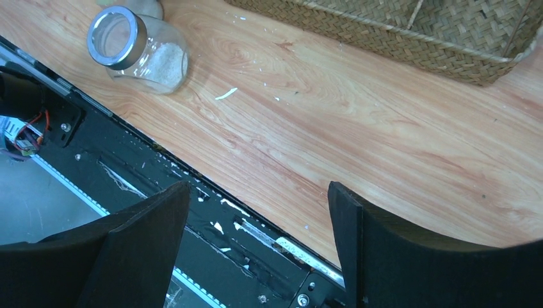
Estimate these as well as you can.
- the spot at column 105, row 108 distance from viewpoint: 0.439 m
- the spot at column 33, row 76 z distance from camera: 0.470 m
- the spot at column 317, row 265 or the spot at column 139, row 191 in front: the spot at column 317, row 265
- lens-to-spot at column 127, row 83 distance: 0.343 m
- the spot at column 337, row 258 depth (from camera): 0.321 m
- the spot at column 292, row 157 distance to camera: 0.343 m
